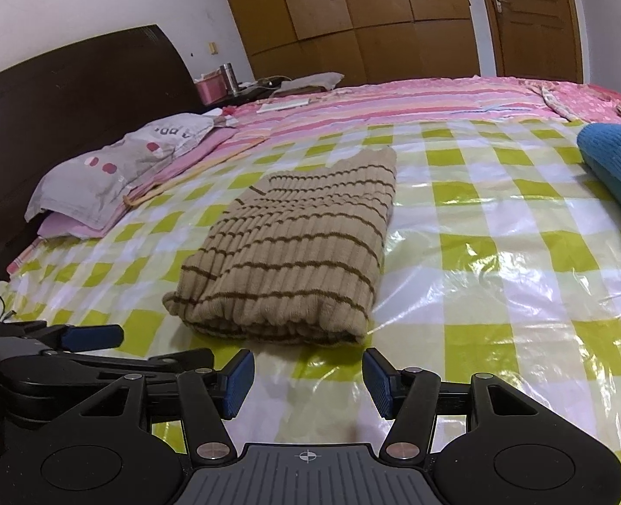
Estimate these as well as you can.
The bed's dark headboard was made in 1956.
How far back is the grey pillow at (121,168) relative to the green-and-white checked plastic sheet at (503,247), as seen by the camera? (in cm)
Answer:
40.6
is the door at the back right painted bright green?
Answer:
no, it's brown
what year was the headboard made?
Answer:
1956
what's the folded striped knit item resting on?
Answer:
the checked plastic-covered bed
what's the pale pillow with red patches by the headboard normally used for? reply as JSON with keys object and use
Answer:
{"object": "pillow", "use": "supporting the head while lying down"}
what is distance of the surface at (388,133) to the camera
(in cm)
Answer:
60.3
